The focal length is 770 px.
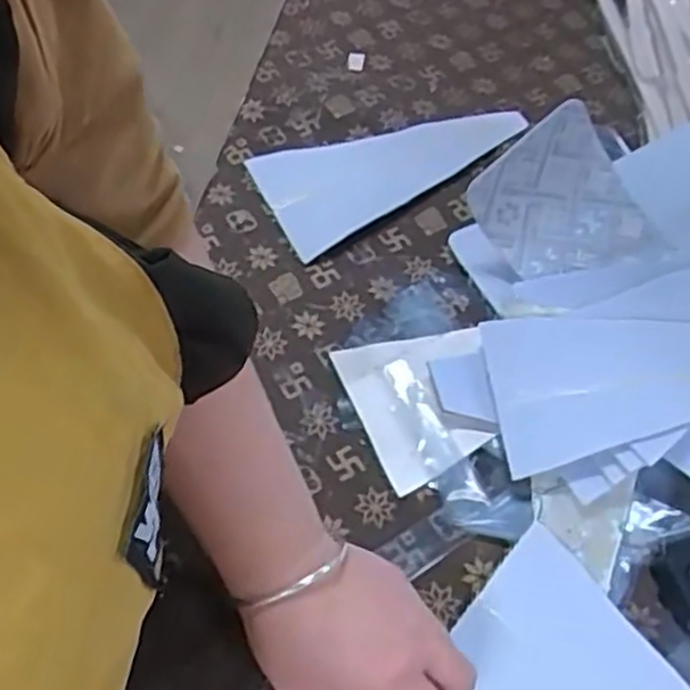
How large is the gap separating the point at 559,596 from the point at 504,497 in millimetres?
65

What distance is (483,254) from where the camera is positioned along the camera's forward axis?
0.577 meters

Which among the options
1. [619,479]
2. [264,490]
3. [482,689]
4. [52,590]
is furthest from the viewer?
[619,479]

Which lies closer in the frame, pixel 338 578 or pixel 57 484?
pixel 57 484

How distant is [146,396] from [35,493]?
0.157 feet

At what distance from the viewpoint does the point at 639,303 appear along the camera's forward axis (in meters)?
0.518

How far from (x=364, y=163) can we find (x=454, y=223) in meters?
0.086

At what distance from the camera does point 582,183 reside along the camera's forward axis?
0.571 m

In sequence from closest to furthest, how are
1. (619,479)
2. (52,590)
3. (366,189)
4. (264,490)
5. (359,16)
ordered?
1. (52,590)
2. (264,490)
3. (619,479)
4. (366,189)
5. (359,16)

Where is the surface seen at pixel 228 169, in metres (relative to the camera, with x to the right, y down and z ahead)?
(-0.094, -0.141, 0.611)

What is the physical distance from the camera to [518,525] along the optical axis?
0.487 metres

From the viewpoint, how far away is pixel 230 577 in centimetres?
37.3

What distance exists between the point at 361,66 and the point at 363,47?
0.112 ft

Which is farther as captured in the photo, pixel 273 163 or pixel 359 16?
pixel 359 16

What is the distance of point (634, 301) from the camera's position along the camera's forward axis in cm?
51.9

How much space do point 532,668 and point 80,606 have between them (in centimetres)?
33.7

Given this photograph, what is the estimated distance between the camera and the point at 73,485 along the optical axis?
0.185m

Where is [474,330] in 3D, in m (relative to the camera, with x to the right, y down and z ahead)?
(0.089, -0.010, 0.546)

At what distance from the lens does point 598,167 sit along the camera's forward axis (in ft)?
1.878

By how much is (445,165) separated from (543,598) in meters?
0.330

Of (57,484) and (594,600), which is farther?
(594,600)

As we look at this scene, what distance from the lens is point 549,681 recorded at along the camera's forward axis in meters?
0.446

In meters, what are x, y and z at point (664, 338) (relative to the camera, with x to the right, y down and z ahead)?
(0.201, -0.004, 0.501)
